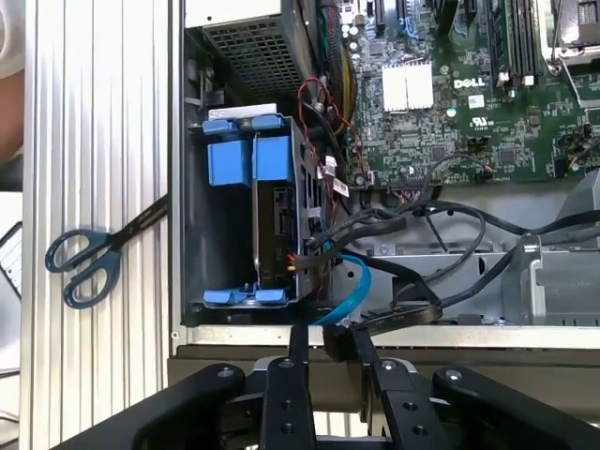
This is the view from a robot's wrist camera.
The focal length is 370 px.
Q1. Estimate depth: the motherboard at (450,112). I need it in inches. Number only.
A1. 13.1

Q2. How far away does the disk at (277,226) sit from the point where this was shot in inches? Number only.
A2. 8.9

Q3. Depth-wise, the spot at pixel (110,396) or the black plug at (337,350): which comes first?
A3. black plug at (337,350)

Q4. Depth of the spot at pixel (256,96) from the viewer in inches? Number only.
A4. 12.8

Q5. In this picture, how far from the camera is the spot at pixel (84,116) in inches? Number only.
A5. 17.0

